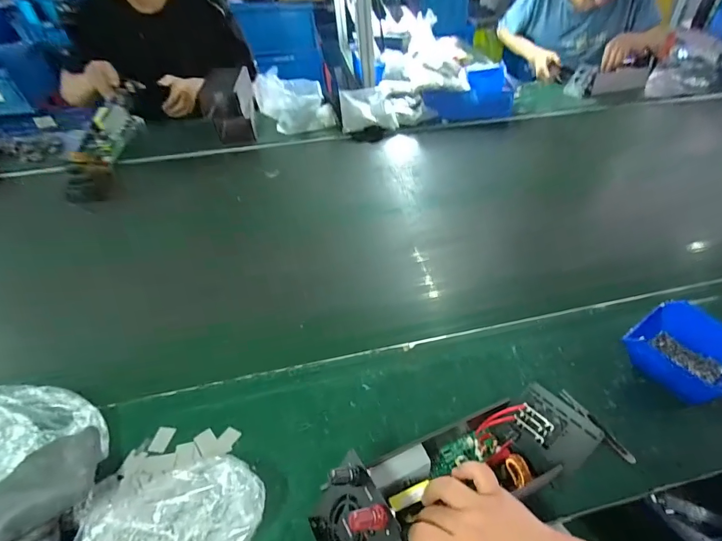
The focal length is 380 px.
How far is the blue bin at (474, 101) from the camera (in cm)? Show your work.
Opposite edges: (422, 97), (514, 89)
Actual span ~ 29.7 cm
Span in the image = sqrt((514 - 422)**2 + (97 - 89)**2) = 92 px
Depth = focal length * actual span / span in the image = 380 * 29.7 / 92 = 122.7 cm
